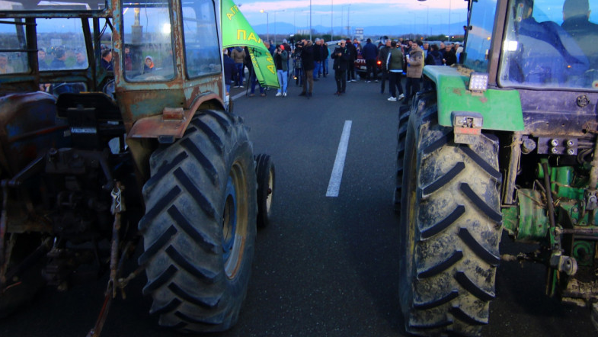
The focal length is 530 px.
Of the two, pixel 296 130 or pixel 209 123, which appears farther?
pixel 296 130

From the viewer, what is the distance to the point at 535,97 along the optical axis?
10.0 ft

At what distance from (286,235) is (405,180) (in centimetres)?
156

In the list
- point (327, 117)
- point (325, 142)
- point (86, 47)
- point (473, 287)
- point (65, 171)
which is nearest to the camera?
point (473, 287)

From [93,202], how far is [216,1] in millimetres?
2015

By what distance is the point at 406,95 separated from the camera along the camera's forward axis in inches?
581

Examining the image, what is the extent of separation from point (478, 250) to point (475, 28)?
2.01 m

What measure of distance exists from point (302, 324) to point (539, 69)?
2.36 m

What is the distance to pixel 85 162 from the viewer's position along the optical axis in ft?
11.9

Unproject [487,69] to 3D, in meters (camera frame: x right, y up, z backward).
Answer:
(1.22, 0.65, -3.28)

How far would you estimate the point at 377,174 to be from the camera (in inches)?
293

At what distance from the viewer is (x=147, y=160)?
3.58 metres

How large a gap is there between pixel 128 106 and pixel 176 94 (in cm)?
30

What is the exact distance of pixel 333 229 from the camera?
5.46 meters

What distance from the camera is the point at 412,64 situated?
44.6ft

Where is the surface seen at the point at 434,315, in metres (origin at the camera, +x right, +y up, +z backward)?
(0.82, -0.88, -3.13)

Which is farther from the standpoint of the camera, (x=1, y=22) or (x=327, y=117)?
(x=327, y=117)

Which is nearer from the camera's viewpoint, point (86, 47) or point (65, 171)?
point (65, 171)

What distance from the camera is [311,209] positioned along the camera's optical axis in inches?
240

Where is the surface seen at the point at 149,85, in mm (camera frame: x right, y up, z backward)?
(-930, 527, -3457)

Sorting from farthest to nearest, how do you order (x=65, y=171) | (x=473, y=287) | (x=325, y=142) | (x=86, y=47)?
1. (x=325, y=142)
2. (x=86, y=47)
3. (x=65, y=171)
4. (x=473, y=287)

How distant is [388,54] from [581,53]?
1537 centimetres

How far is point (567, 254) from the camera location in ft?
10.5
